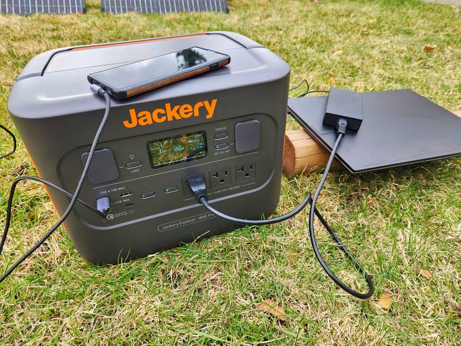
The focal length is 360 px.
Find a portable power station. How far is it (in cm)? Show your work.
Pixel: (155, 142)
Opposite edges: (29, 149), (282, 135)
Size in the image = sqrt((282 - 29)^2 + (149 - 135)^2) = 253 px
True size ≈ 30.8 cm
Distance from the camera = focal length * true size / size in the image = 360 * 30.8 / 253 = 43.8 cm
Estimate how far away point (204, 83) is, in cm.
40.8
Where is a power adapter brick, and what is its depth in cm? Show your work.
Pixel: (344, 108)
Opposite edges: (328, 93), (361, 124)
Size in the image = sqrt((361 - 328)^2 + (124 - 93)^2) = 45 px
True size ≈ 7.6 cm
Distance from the camera = focal length * true size / size in the image = 360 * 7.6 / 45 = 60.8 cm
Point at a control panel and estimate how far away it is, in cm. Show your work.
Pixel: (172, 164)
Opposite edges: (66, 187), (274, 143)
Size in the image = sqrt((274 - 66)^2 + (187 - 143)^2) = 213 px
True size ≈ 26.3 cm
Distance from the camera = focal length * true size / size in the image = 360 * 26.3 / 213 = 44.5 cm
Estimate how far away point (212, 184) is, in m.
0.482
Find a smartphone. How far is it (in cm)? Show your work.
Pixel: (157, 71)
Opposite edges: (91, 83), (229, 56)
Size in the image = sqrt((229 - 91)^2 + (83 - 56)^2) = 141 px
True size ≈ 15.8 cm
Distance from the camera = focal length * true size / size in the image = 360 * 15.8 / 141 = 40.3 cm
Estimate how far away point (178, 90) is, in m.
0.397
